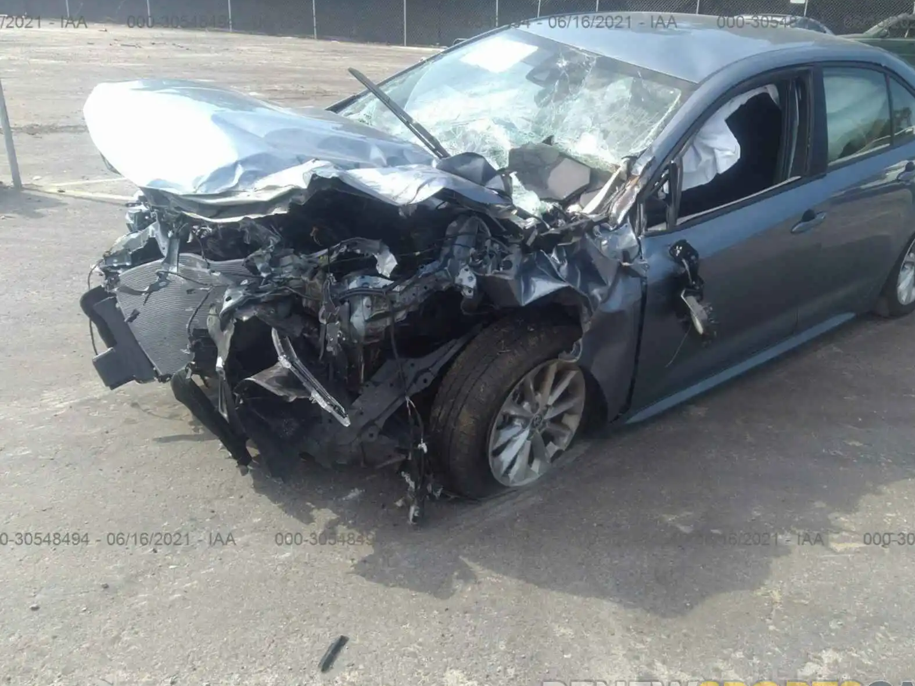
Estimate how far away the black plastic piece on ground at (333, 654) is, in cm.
271.1
